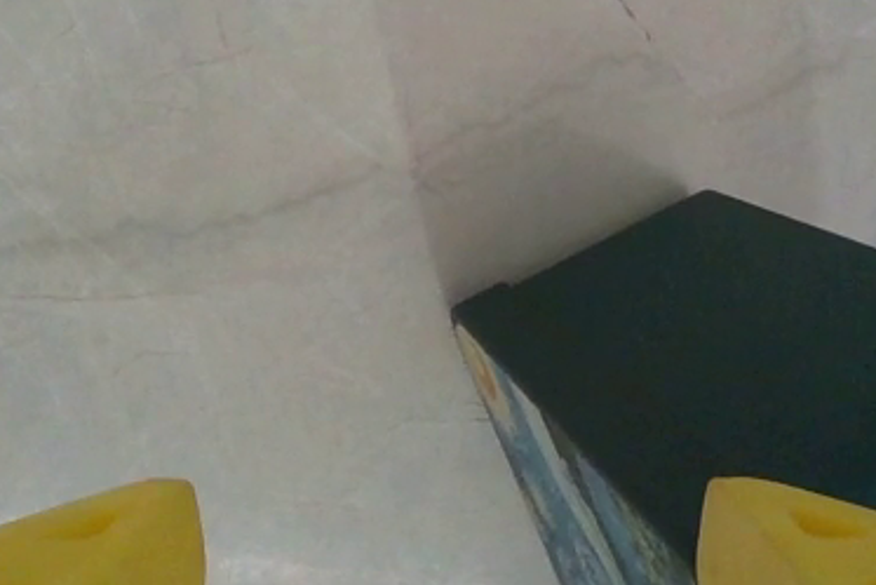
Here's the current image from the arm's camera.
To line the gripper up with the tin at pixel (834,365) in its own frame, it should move 0.065 m right and 0.024 m down.
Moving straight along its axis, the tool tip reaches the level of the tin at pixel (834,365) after 0.058 m.
